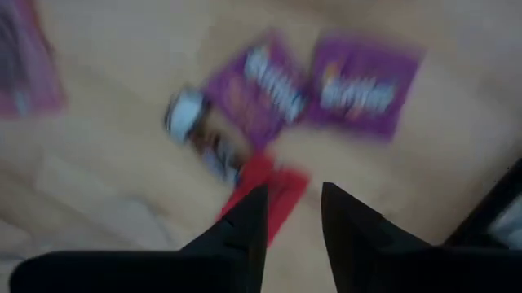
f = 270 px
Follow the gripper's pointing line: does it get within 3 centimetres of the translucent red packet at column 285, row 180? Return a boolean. false
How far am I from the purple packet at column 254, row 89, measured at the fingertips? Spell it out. twelve centimetres
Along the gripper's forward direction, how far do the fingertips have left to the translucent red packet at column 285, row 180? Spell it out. eleven centimetres
